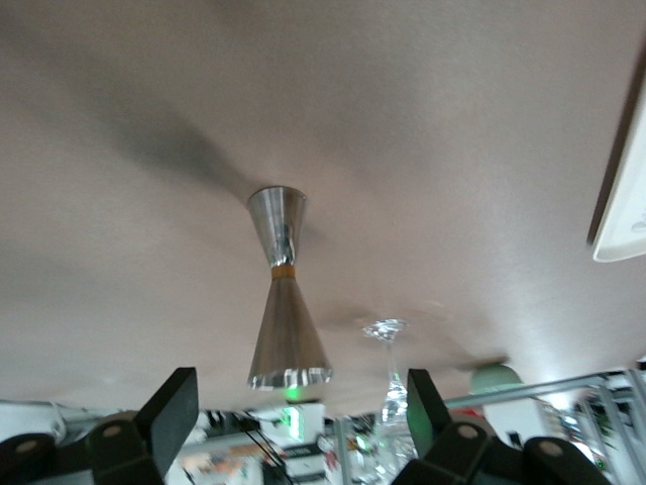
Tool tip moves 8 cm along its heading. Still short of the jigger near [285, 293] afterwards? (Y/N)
N
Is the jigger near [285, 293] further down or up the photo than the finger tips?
In the photo, the jigger near [285, 293] appears further up.
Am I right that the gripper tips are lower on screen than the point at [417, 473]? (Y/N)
N.
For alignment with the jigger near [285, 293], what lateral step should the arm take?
0.5 in left, more or less.
